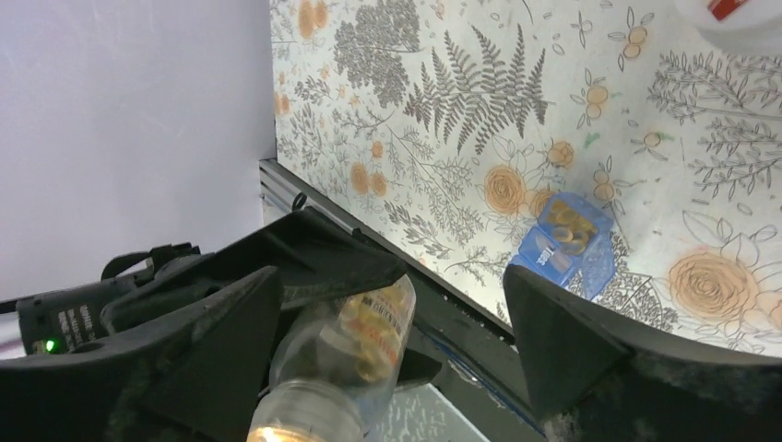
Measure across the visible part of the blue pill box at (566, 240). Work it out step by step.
Physical span ≈ 5.6 cm
Edges: (536, 225), (614, 264)
Apparent span = √((614 - 536)² + (264 - 225)²) = 87 px
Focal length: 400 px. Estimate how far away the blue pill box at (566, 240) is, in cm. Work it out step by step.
Depth = focal length · physical span / apparent span = 400 · 5.6 / 87 = 25.7 cm
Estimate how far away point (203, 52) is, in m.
0.64
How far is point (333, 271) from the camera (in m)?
0.17
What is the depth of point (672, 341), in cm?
7.9
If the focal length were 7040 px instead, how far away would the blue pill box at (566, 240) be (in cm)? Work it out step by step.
Depth = focal length · physical span / apparent span = 7040 · 5.6 / 87 = 453.1 cm
